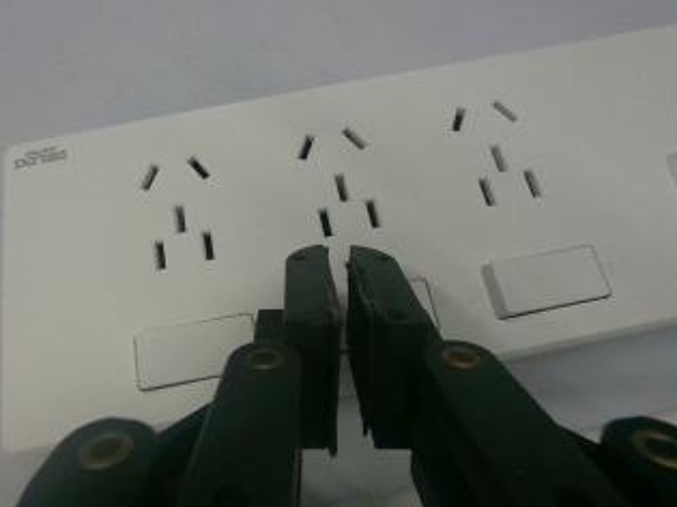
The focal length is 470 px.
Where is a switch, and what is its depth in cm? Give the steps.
Location: (551, 280)
Endpoints: (488, 293), (600, 269)
Size in the image = sqrt((600 - 488)**2 + (293 - 269)**2) = 115 px
Real size ~ 2.9 cm
Distance from the camera = focal length * real size / size in the image = 470 * 2.9 / 115 = 11.9 cm
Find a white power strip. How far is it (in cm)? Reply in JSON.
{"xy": [538, 170], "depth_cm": 12.5}
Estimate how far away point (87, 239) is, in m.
0.124
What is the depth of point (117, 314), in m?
0.117
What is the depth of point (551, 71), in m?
0.136
